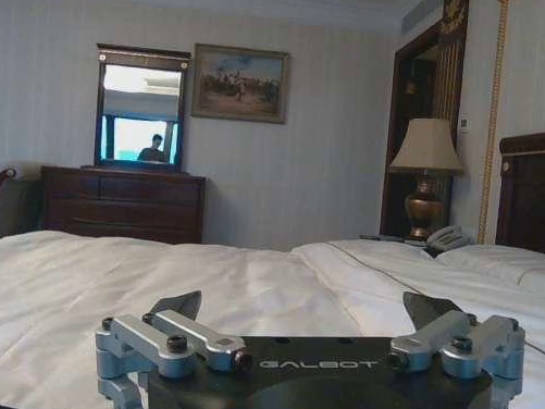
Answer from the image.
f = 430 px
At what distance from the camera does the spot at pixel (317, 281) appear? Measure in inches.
46.9 inches

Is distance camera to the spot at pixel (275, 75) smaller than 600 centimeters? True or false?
true

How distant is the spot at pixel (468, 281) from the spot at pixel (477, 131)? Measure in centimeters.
171.2 centimeters

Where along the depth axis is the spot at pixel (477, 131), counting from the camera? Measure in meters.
2.380 meters

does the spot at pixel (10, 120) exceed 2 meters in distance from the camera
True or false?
true

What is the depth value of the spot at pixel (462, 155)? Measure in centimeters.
251.9 centimeters

